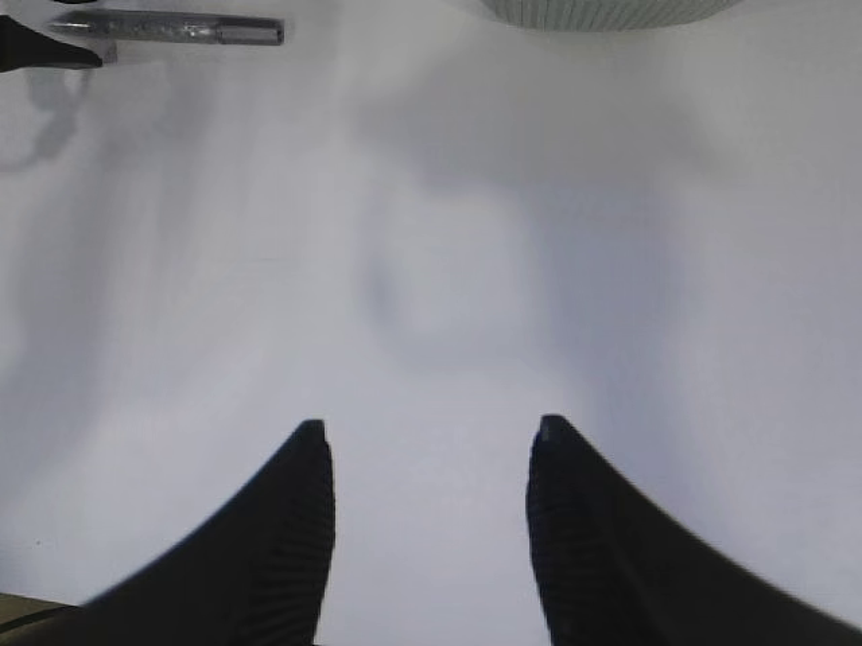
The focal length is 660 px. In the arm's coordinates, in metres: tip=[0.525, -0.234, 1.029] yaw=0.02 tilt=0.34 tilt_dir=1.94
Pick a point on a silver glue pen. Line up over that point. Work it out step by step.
Silver glue pen: pixel (88, 23)
Going straight down, the gripper lands at: (472, 296)
Gap right in the picture ≈ -0.207 m
Gap up in the picture ≈ 0.147 m
Picture right, in the arm's axes = (cos(yaw), sin(yaw)) = (cos(0.02), sin(0.02)) = (1.000, 0.020)
Picture up, in the arm's axes = (-sin(yaw), cos(yaw)) = (-0.020, 1.000)
Move = gap right × picture right + gap up × picture up = -0.207 × (1.000, 0.020) + 0.147 × (-0.020, 1.000) = (-0.210, 0.143) m
Target = tip + move = (0.525, -0.234) + (-0.210, 0.143) = (0.315, -0.091) m
Distance to move = √((-0.210)² + 0.143²) = 0.254 m
Lined up before the move (within 0.02 m)? 0.254 ≥ 0.02, so no
